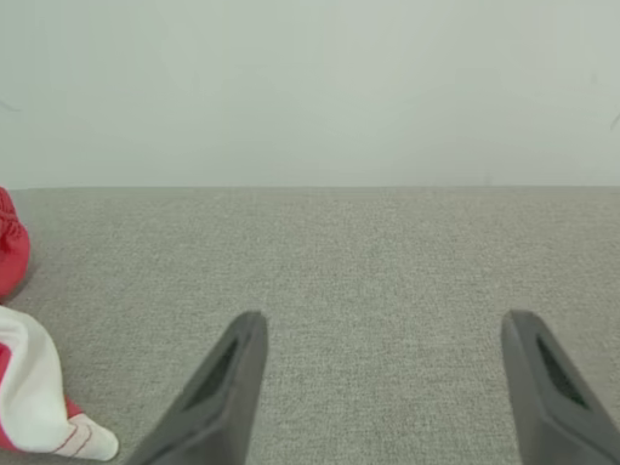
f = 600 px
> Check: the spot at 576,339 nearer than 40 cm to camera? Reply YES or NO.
YES.
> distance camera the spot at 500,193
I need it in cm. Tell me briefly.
It's about 38.2 cm away.
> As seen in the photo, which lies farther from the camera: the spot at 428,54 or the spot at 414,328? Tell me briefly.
the spot at 428,54
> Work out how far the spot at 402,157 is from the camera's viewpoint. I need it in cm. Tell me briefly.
I'd say 55.4 cm.
